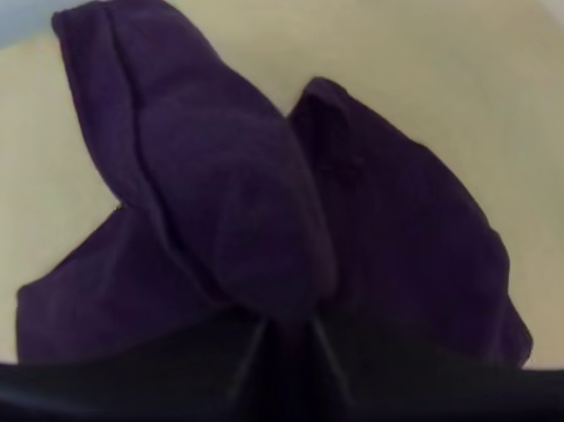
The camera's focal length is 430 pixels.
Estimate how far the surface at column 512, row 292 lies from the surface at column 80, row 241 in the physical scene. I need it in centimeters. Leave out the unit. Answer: 30.3
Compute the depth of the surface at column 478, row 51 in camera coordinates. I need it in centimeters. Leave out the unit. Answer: 38.7
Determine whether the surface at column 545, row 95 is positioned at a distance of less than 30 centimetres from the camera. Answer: no
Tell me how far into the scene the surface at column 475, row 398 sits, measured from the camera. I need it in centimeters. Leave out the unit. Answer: 4.0
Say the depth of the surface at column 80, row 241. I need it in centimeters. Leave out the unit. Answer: 24.8
